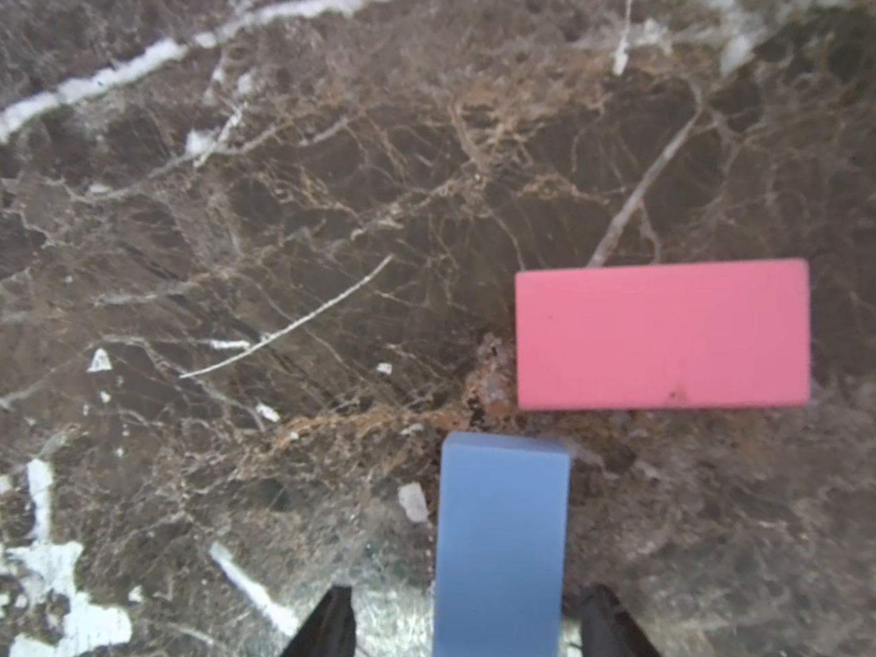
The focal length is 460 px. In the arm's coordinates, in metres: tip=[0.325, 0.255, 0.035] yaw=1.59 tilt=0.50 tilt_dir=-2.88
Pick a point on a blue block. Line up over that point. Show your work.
Blue block: pixel (499, 579)
Where the gripper would land: (471, 596)
Error right in the image ≈ 0.006 m
Error up in the image ≈ 0.004 m
Image right, in the arm's axes = (cos(yaw), sin(yaw)) = (cos(1.59), sin(1.59)) = (-0.019, 1.000)
Image up, in the arm's axes = (-sin(yaw), cos(yaw)) = (-1.000, -0.019)
Move = error right × image right + error up × image up = 0.006 × (-0.019, 1.000) + 0.004 × (-1.000, -0.019) = (-0.004, 0.006) m
New position = tip + move = (0.325, 0.255) + (-0.004, 0.006) = (0.321, 0.261) m
Length of the move = √((-0.004)² + 0.006²) = 0.007 m
Lined up already (within 0.02 m)? 0.007 < 0.02, so yes
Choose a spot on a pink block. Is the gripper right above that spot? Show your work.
Pink block: pixel (661, 335)
Where the gripper would land: (471, 596)
Error right in the image ≈ 0.041 m
Error up in the image ≈ 0.055 m
Image right, in the arm's axes = (cos(yaw), sin(yaw)) = (cos(1.59), sin(1.59)) = (-0.019, 1.000)
Image up, in the arm's axes = (-sin(yaw), cos(yaw)) = (-1.000, -0.019)
Move = error right × image right + error up × image up = 0.041 × (-0.019, 1.000) + 0.055 × (-1.000, -0.019) = (-0.056, 0.040) m
New position = tip + move = (0.325, 0.255) + (-0.056, 0.040) = (0.269, 0.295) m
Length of the move = √((-0.056)² + 0.040²) = 0.069 m
Lined up (within 0.02 m)? 0.069 ≥ 0.02, so no
